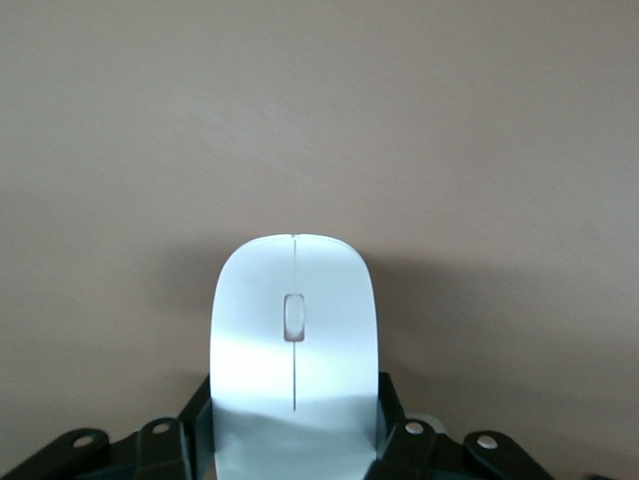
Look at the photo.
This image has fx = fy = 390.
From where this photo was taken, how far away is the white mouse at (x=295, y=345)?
13.3 centimetres
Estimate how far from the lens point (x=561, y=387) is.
19.0 centimetres
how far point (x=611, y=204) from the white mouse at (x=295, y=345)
16.4 centimetres
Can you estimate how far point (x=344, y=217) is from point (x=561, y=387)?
13.7 centimetres
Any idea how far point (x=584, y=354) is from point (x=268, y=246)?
16.5 centimetres
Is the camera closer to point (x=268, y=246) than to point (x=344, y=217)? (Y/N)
Y
